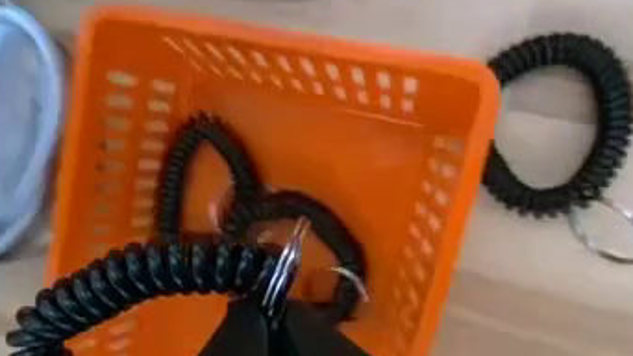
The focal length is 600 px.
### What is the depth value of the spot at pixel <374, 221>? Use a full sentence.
Looking through the camera, the spot at pixel <374, 221> is about 214 millimetres away.

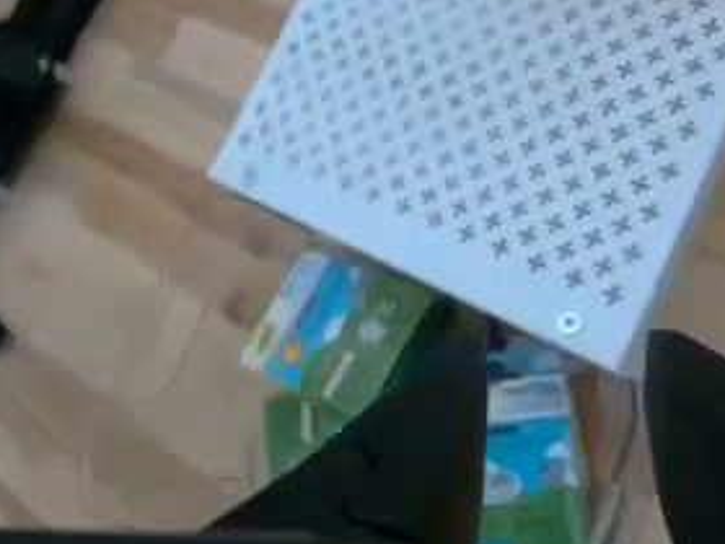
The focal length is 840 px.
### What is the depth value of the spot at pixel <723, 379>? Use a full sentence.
Looking through the camera, the spot at pixel <723, 379> is about 83 millimetres away.

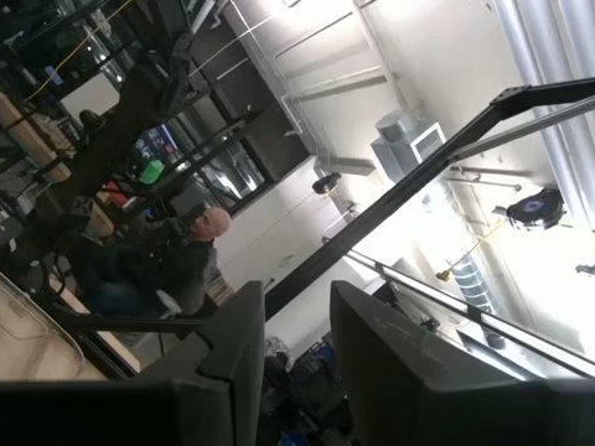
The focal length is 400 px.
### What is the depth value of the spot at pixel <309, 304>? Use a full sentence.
Looking through the camera, the spot at pixel <309, 304> is about 4345 millimetres away.

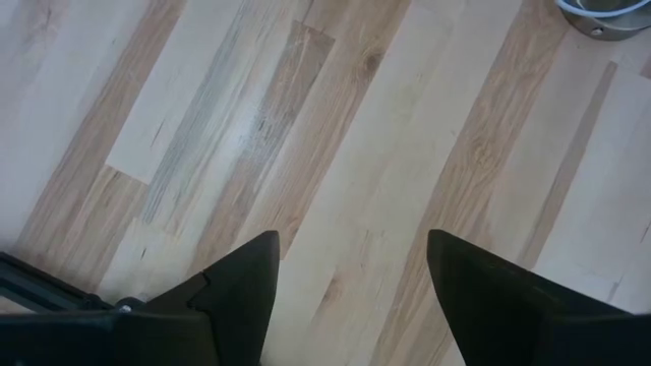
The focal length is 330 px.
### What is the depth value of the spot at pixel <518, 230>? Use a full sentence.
Looking through the camera, the spot at pixel <518, 230> is about 281 millimetres away.

